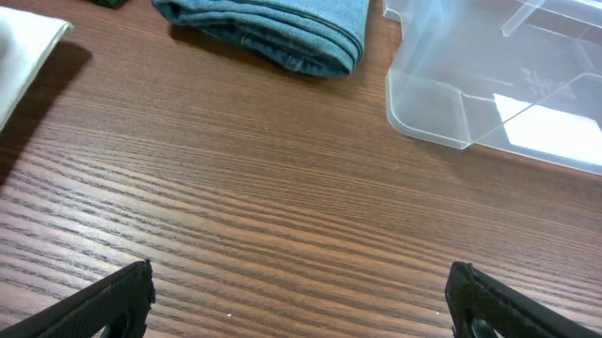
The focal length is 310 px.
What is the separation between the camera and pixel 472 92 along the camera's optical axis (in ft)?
0.699

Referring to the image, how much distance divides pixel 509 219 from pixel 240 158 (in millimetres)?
216

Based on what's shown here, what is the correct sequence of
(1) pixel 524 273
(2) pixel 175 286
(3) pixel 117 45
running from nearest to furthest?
(2) pixel 175 286, (1) pixel 524 273, (3) pixel 117 45

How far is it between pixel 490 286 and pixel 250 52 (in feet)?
0.837

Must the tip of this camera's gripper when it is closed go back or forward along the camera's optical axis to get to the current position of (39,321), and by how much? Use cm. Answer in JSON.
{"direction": "back", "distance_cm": 3.6}

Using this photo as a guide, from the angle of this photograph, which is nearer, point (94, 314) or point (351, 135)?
point (94, 314)

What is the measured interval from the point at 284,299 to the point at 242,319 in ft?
0.084

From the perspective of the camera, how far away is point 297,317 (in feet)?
0.565

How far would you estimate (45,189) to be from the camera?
6.96 inches

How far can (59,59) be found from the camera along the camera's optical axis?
8.81 inches

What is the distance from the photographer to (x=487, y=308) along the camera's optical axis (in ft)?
0.247

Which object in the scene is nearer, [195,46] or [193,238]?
[193,238]

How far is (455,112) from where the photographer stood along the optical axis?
232mm

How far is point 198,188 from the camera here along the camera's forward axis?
198mm

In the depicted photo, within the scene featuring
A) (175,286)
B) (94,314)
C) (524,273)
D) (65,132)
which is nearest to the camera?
(94,314)

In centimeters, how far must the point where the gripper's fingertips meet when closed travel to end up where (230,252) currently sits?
9.8

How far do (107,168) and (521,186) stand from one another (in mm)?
321

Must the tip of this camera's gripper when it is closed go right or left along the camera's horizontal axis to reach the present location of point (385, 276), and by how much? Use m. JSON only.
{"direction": "right", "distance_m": 0.054}

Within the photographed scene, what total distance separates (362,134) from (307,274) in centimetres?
12.3

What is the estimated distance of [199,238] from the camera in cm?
18.2

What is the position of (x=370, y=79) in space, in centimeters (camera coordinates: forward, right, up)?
(28.9, 6.5, 8.6)

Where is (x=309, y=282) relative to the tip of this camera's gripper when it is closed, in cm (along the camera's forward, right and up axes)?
(8.8, 0.6, -3.4)

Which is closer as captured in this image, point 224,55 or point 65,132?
point 65,132

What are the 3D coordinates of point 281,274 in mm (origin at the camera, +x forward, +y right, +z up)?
(182, -12, -63)

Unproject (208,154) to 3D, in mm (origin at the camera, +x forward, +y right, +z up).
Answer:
(212, -65, 11)

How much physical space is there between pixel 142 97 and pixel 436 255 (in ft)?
0.787

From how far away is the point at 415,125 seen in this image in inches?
9.97
